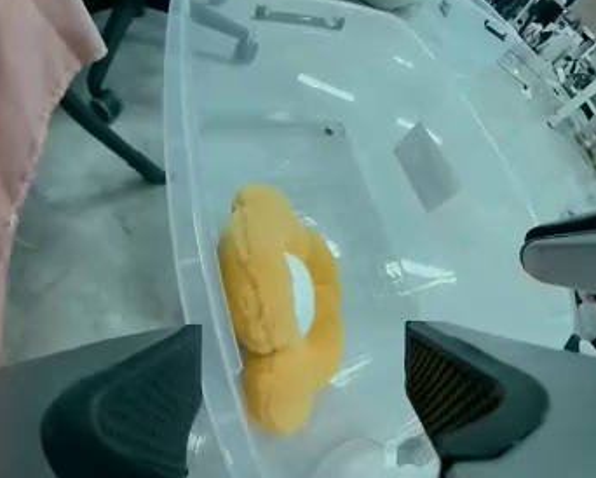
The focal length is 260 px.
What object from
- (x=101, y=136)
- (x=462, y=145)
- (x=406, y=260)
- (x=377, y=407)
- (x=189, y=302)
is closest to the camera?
(x=189, y=302)

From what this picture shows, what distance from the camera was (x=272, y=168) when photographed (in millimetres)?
535

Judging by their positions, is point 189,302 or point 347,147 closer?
point 189,302

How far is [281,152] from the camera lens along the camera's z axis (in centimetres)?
55.3

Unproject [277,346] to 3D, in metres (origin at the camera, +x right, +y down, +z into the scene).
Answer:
(-0.019, 0.102, 0.245)

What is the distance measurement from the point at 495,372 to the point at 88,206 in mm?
560

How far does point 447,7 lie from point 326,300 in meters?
1.75

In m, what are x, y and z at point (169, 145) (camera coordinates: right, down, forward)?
(-0.099, -0.069, 0.182)

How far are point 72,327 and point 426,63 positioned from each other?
75.7 centimetres

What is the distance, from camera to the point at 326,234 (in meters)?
0.53

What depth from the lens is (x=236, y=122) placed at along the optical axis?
540 mm

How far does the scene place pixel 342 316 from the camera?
486 mm

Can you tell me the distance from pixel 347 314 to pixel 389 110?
422 mm

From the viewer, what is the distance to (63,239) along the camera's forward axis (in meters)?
0.38

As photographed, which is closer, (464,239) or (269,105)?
(464,239)

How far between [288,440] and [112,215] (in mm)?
488

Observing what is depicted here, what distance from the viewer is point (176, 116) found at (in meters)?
0.19

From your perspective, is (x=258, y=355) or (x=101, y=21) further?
(x=101, y=21)

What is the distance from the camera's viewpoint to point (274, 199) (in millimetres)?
361

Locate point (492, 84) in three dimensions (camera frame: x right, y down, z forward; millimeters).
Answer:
(1167, -884, 1178)

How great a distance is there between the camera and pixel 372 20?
0.38 metres

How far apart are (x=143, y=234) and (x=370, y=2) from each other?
1.45 metres

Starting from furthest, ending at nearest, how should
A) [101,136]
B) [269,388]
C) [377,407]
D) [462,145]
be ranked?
[377,407], [462,145], [101,136], [269,388]
